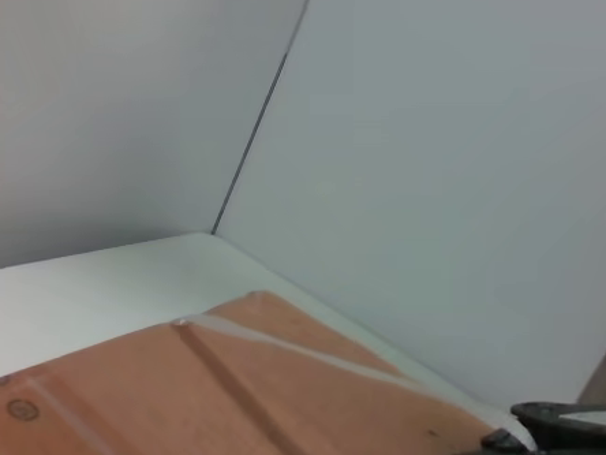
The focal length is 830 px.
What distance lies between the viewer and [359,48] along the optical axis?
0.834 m

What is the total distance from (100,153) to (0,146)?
10.5 cm

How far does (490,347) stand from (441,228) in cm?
12.1

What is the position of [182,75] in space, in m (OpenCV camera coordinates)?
(-0.108, -0.136, 0.745)

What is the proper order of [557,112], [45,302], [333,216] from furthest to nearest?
[333,216] > [557,112] > [45,302]

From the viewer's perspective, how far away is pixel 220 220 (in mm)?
927

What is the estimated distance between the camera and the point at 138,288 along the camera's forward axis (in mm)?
720

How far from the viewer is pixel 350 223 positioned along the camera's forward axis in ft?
2.808

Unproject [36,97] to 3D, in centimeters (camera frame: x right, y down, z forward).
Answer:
(-20.1, -9.8, 62.4)

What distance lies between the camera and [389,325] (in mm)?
843

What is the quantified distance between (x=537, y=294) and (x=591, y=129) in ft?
0.501

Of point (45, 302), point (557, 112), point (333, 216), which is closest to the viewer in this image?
point (45, 302)

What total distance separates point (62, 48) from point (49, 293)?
190 millimetres

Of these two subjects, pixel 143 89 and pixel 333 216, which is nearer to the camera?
pixel 143 89

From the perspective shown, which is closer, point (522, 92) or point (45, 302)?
point (45, 302)

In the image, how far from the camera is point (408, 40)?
0.809 metres

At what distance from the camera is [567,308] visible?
756 millimetres

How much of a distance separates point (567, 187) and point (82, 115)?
42.1cm

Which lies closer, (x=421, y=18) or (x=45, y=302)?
(x=45, y=302)

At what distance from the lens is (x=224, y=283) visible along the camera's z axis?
807 millimetres

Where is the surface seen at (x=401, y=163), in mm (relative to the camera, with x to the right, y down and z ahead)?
(96, -63, 822)

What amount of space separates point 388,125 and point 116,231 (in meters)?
0.284

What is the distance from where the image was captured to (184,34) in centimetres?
72.1
